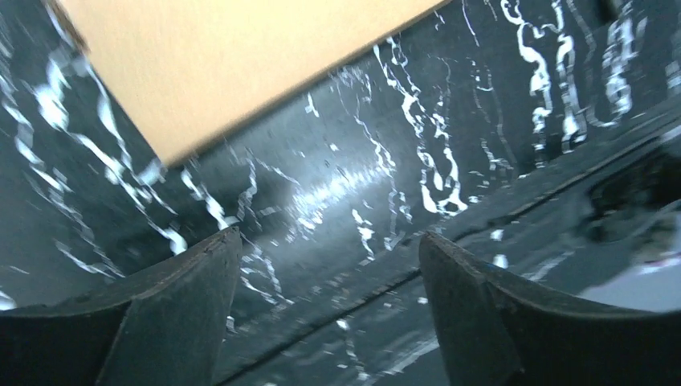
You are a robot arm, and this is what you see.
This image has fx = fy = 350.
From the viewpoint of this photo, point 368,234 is 0.285m away.
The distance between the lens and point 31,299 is 0.213m.
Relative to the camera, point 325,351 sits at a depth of 0.287m.
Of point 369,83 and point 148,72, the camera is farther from point 369,83.
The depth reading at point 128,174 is 0.223m.
